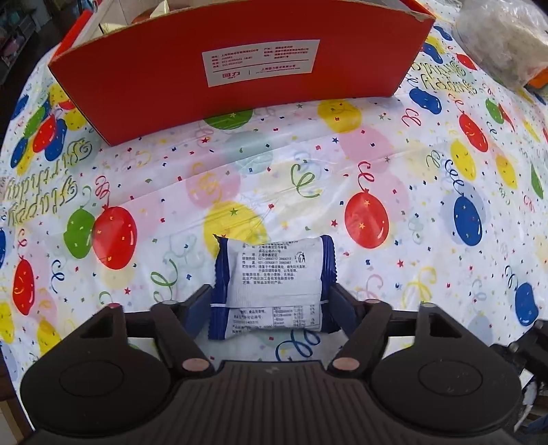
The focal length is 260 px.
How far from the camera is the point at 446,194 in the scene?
0.628ft

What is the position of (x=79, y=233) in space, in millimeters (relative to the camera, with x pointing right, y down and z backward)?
(-158, 5, -169)

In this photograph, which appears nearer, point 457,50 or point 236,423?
point 236,423

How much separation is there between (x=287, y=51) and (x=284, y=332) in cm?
19.2

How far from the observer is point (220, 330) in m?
0.143

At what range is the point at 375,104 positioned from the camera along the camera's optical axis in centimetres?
21.4

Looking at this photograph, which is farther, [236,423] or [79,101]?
[79,101]

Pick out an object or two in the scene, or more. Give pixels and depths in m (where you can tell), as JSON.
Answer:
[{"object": "red cardboard box", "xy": [240, 68], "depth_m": 0.156}, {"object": "clear plastic bag", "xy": [507, 41]}, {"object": "balloon tablecloth", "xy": [308, 178], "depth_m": 0.189}]

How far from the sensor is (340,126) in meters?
0.204

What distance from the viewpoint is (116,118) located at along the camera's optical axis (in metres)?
0.164

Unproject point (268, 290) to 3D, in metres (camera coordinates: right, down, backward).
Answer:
(-0.002, 0.036, -0.144)

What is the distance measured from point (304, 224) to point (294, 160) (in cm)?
5.1

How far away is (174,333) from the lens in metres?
0.075

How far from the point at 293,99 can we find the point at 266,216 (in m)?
0.110

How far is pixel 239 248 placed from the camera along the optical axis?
6.00 inches

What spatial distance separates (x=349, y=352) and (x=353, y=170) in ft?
0.510

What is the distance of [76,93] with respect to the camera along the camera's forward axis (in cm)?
12.1

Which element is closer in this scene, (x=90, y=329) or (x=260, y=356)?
(x=90, y=329)
